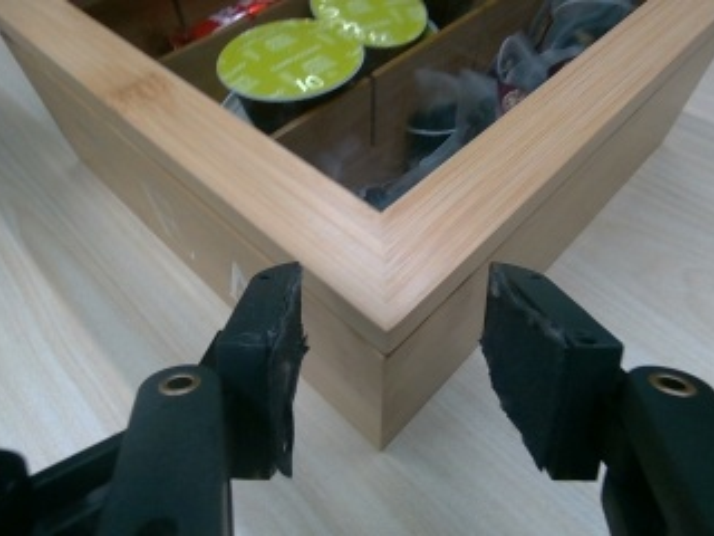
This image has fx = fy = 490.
Query: If I'm looking through this camera, how far away is pixel (x=81, y=108)?
[A] 10.5 cm
[B] 18.3 cm
Result: B
Query: Estimate the real-world distance between pixel (x=407, y=385) and pixel (x=686, y=273).
[A] 29.5 cm
[B] 112.8 cm
[C] 57.7 cm
[D] 15.1 cm
Result: D
Query: How far are pixel (x=161, y=251) and pixel (x=81, y=108) from each other?
[A] 7.1 cm
[B] 15.4 cm
Result: A
Query: How far is pixel (x=654, y=123) from me, looking through this camera?
[A] 20.5 cm
[B] 71.0 cm
[C] 38.2 cm
[D] 11.0 cm
Result: A
Query: Does pixel (x=686, y=273) or pixel (x=407, y=385) sit farther from the camera?
[A] pixel (x=686, y=273)
[B] pixel (x=407, y=385)
Result: A
Query: Depth to pixel (x=201, y=63), please.
[A] 20.0 cm
[B] 42.1 cm
Result: A
